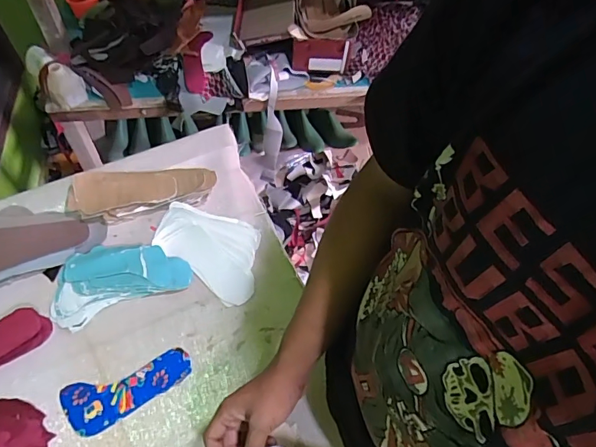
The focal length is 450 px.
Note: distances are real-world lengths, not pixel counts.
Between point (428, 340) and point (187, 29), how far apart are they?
39.53 inches

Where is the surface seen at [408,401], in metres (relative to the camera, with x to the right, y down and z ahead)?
(0.086, 0.139, 0.356)

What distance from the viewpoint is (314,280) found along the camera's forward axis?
51.8 cm

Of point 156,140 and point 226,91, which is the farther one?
point 156,140

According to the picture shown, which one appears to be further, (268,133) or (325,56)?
(268,133)

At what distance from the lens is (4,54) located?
1501 millimetres

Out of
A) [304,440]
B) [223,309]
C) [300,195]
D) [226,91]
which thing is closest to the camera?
[304,440]

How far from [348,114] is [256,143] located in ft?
1.127

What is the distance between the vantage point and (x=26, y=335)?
2.189 feet

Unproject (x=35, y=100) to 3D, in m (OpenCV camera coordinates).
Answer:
(-0.927, -0.435, 1.607)

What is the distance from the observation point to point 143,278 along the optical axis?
2.313 feet

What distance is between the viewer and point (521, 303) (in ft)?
0.803

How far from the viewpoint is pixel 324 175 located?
1634mm

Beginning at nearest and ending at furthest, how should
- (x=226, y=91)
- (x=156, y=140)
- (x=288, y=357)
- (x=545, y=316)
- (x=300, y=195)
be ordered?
1. (x=545, y=316)
2. (x=288, y=357)
3. (x=226, y=91)
4. (x=156, y=140)
5. (x=300, y=195)

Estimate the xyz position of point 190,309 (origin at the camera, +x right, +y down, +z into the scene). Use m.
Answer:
(-0.171, 0.137, 0.725)

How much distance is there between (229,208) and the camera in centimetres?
81.8

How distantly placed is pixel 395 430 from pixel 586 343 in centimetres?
21.1

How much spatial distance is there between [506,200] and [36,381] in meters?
0.679

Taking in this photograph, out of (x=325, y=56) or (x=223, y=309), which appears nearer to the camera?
(x=223, y=309)

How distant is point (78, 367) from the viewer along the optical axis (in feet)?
2.191

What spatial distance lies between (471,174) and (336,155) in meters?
1.491

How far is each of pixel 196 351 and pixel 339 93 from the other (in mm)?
721

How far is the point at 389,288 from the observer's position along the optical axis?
1.319ft
